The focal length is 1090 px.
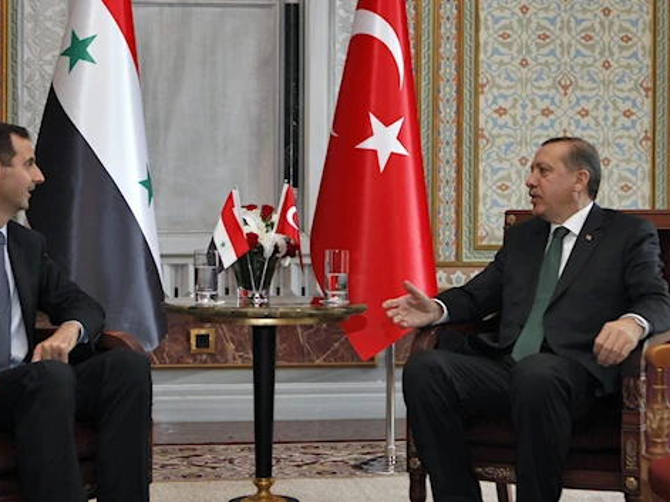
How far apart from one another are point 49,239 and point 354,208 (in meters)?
1.22

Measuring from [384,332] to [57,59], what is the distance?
194 cm

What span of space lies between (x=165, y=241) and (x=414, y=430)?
8.91ft

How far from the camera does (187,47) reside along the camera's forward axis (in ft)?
18.6

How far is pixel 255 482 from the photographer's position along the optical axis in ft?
11.9

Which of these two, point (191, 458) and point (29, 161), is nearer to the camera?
point (29, 161)

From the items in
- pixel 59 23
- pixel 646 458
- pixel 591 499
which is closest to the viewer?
pixel 646 458

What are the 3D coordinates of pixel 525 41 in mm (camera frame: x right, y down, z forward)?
(1007, -1105, 5818)

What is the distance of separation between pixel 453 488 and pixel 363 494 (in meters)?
0.95

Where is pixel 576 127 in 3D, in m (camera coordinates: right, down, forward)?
(1.28, -0.66, 5.85)

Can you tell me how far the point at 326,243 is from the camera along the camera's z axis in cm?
445

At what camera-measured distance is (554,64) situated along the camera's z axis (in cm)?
583

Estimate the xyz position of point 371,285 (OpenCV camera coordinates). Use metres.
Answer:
(0.15, 0.14, 4.35)

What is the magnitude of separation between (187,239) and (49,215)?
1329 millimetres

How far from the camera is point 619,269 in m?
3.31

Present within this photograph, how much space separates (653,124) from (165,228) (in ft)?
8.73

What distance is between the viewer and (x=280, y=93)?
5701 mm

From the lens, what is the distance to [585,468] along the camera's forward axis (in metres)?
2.99

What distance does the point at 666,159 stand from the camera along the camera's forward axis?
5.93 metres

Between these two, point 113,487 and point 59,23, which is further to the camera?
point 59,23

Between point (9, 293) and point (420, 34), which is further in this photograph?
point (420, 34)

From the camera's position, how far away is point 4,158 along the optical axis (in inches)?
120

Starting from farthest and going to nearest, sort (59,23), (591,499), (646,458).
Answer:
(59,23) > (591,499) > (646,458)
